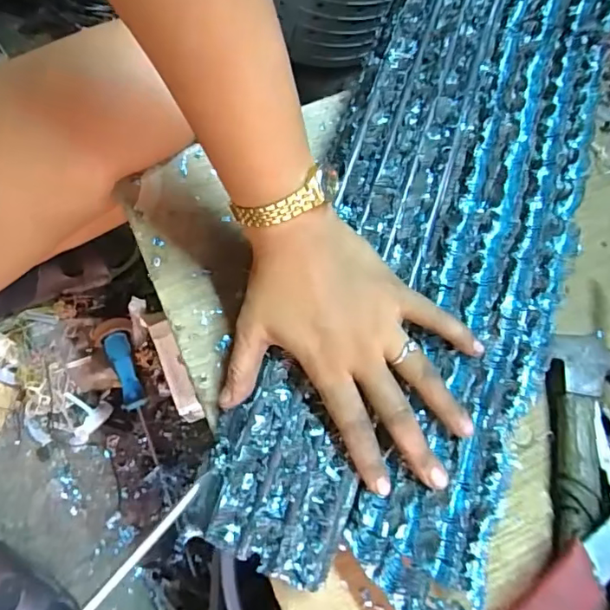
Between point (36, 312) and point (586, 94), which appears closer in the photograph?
point (586, 94)

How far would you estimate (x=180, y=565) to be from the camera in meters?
0.61

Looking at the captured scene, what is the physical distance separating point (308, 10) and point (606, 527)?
64.0cm

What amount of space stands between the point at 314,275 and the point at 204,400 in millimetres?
121

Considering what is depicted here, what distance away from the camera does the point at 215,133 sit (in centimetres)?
25.0

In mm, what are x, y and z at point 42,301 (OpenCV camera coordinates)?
(-351, -7, 638)

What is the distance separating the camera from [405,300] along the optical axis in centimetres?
31.4

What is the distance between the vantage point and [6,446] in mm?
613

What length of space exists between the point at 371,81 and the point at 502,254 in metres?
0.16

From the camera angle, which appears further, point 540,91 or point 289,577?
point 540,91

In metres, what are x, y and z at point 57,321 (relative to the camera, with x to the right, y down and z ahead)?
(-0.327, 0.019, 0.636)

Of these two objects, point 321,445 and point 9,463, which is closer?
point 321,445

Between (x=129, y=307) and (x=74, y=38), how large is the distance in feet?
1.22

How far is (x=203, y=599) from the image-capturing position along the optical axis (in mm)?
610

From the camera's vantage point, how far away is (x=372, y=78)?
1.233ft

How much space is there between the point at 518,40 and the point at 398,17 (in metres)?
0.09

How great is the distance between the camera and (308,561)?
1.040ft

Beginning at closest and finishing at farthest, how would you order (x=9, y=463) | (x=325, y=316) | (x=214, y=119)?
(x=214, y=119) → (x=325, y=316) → (x=9, y=463)

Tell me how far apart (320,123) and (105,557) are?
1.793 ft

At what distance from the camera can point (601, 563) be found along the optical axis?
0.34 meters

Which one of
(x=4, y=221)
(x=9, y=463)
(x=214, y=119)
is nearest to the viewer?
(x=214, y=119)

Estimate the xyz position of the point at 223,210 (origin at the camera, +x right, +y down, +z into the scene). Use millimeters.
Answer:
(-64, -76, 379)

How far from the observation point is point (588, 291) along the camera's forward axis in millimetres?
413
